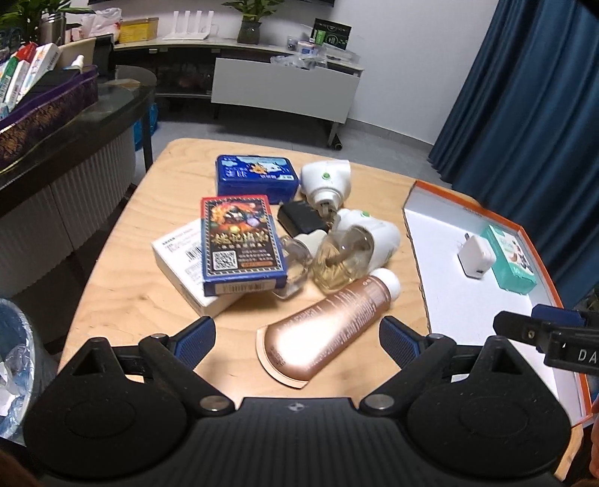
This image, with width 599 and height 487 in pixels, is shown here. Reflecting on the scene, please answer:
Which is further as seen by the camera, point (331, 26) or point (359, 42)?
point (359, 42)

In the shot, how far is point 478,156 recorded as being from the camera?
1197mm

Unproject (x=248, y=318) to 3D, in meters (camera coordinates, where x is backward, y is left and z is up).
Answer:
(-0.213, 0.039, -0.048)

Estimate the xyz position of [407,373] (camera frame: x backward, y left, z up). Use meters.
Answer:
(-0.072, -0.032, -0.034)

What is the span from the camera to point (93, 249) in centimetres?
48.3

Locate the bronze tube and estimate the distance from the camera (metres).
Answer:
(330,324), 0.203 metres

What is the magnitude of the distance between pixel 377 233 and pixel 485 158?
1.412 m

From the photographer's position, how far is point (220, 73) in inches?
36.45

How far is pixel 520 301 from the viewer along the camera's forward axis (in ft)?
1.007

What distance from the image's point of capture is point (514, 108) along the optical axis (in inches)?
36.38

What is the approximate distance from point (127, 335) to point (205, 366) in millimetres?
65

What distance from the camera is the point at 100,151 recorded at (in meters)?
0.346

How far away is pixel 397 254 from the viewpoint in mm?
308

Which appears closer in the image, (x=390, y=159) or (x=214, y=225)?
(x=214, y=225)

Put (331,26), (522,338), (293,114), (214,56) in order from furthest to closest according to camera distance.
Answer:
(293,114)
(331,26)
(214,56)
(522,338)

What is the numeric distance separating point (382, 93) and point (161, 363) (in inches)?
70.83

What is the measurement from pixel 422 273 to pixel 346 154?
1182 mm

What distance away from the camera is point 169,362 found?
0.076m
